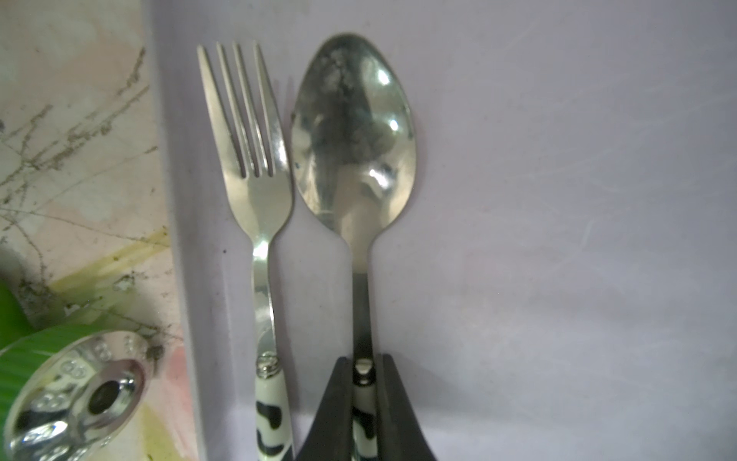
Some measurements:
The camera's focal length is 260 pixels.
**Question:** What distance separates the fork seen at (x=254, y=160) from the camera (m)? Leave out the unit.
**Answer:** 0.088

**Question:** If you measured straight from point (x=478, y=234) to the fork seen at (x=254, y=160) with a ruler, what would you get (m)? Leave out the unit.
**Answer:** 0.080

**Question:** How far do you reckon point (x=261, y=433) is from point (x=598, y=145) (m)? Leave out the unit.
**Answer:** 0.148

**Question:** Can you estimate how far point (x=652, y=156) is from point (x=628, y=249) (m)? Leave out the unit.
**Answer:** 0.028

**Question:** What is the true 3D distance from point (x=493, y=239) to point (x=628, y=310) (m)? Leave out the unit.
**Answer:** 0.052

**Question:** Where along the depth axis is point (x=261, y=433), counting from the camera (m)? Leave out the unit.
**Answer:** 0.096

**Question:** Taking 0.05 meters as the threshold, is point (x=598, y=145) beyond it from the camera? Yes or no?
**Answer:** yes

